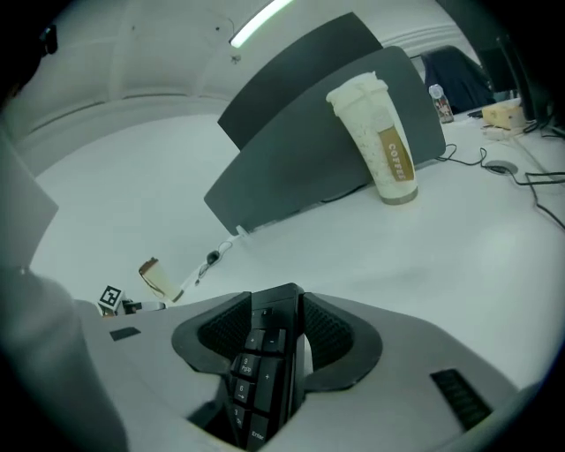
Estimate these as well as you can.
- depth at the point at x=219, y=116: 201.2 cm
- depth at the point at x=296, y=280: 19.1 cm
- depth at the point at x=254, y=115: 38.5 cm
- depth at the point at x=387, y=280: 10.8 cm
